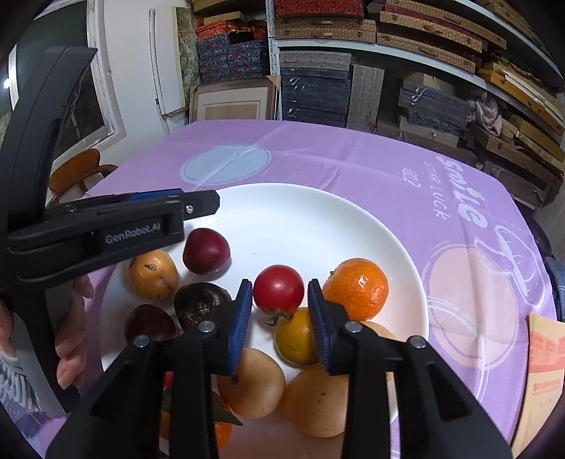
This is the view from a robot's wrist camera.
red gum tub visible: No.
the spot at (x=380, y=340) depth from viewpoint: 3 inches.
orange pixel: (x=356, y=289)
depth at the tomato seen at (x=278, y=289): 5 inches.
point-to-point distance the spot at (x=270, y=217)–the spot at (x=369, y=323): 6 inches.
